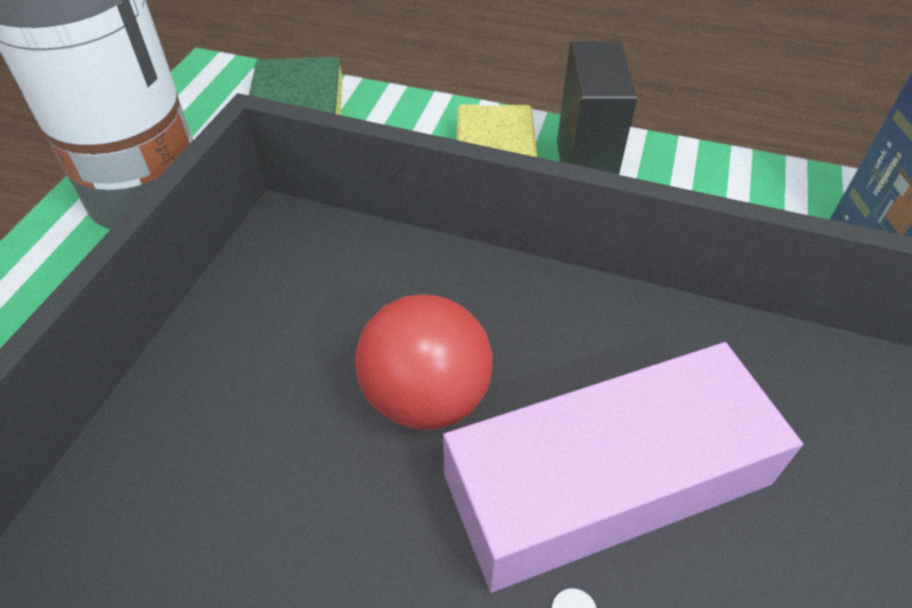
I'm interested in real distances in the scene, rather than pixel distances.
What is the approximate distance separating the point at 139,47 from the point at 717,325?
15.55 inches

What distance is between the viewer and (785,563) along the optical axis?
0.354m

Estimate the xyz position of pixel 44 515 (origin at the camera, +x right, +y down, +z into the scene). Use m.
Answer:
(-0.214, 0.110, 0.369)

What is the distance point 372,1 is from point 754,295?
2063 mm

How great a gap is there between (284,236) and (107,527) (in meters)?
0.219

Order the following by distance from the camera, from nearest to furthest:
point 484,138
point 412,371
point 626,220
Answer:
point 412,371 < point 626,220 < point 484,138

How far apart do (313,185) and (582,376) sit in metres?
0.235

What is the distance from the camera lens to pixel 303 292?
1.531ft

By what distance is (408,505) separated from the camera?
37.3cm

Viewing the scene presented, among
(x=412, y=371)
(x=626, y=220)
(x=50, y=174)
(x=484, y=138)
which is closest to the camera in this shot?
(x=412, y=371)

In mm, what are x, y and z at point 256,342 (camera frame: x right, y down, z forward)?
(-124, 24, 440)

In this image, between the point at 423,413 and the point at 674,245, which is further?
the point at 674,245

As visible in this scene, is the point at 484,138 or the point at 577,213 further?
the point at 484,138

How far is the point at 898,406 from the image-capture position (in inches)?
16.24

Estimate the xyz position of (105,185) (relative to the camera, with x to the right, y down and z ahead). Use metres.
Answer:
(-0.233, -0.079, 0.473)

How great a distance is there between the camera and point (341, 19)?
2158 mm

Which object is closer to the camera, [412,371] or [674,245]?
[412,371]

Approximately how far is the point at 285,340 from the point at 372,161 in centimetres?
13.2

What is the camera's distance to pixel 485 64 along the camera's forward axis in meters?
2.005

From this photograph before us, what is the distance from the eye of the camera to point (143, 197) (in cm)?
41.9

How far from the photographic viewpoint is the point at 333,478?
0.382 meters

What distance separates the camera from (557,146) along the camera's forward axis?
1.868ft

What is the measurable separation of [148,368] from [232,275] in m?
0.083
